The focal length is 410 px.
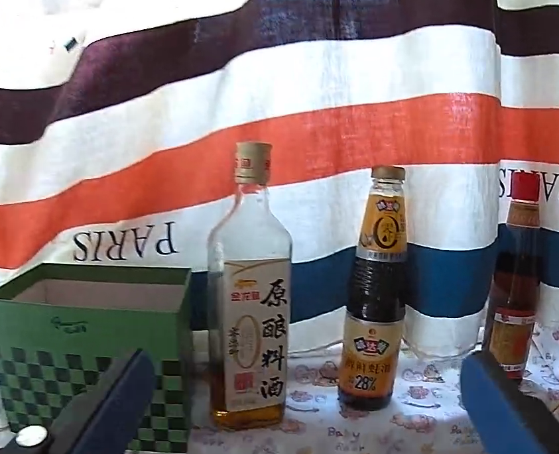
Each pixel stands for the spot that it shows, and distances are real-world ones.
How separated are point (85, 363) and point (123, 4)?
0.298 metres

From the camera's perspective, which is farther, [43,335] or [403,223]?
[403,223]

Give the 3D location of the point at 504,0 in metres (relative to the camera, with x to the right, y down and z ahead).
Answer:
(0.273, -0.285, 0.391)

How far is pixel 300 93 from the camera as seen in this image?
0.359 m

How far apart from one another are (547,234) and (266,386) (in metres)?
0.353

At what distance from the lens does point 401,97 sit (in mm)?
366

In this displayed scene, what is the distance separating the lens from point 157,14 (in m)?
0.317

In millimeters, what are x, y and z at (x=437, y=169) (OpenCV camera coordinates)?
(142, -53, 345)

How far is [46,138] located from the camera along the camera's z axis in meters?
0.314

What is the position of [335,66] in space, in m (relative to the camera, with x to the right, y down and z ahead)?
(0.052, -0.153, 0.363)

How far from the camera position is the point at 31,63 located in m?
0.362

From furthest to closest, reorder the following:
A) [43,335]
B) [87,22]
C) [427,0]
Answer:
[87,22], [427,0], [43,335]

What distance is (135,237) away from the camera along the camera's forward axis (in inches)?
15.72

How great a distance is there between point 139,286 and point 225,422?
161 mm

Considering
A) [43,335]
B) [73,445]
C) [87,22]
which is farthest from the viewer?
[87,22]

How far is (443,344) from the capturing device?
0.355 meters

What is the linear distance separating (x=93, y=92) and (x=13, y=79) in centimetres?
15.4

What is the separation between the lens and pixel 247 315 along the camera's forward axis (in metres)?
0.331

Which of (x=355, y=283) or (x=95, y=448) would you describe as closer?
(x=95, y=448)

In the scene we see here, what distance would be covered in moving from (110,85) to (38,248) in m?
0.173

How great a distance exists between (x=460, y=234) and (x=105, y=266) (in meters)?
0.353

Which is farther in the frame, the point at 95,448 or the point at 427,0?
the point at 427,0

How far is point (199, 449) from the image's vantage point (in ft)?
1.066
